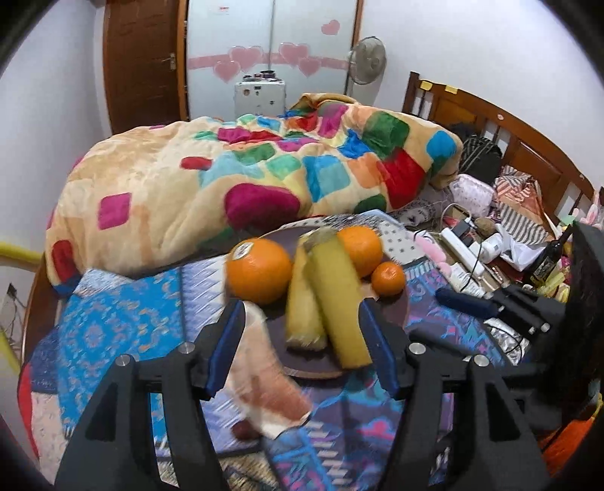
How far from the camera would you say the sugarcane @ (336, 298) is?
The depth is 16.8 cm.
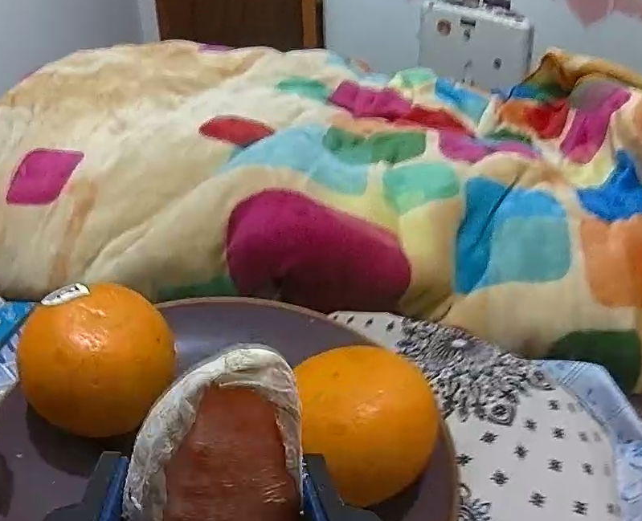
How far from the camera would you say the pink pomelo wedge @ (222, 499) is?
The depth is 9.0 cm.
